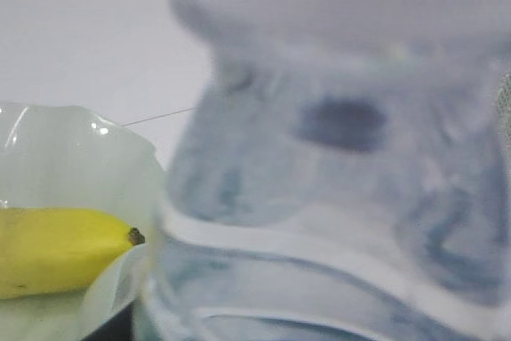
### How should I move, left or right, to get my gripper in line with the banana? Use a full sentence.
The banana is positioned to the gripper's left.

### How much farther forward along the tool axis is the banana than the fingertips? Report lengths in centimeters. Use a full sentence.
The banana lies ahead of the gripper tips, along the gripper axis, by 5.9 cm.

